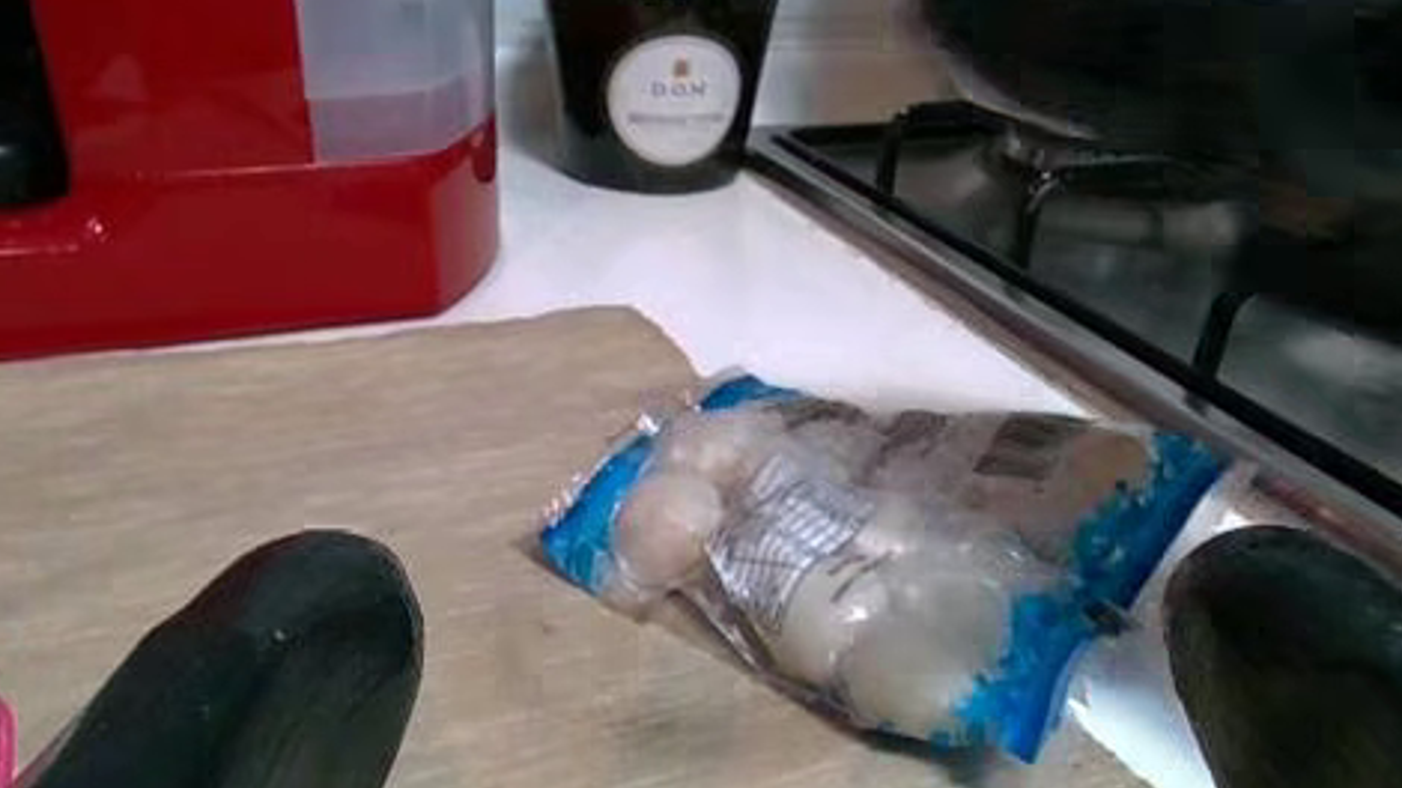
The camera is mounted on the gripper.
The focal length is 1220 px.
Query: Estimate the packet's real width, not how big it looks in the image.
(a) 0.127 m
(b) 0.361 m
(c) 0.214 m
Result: a
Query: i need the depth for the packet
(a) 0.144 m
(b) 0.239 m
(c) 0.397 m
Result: b
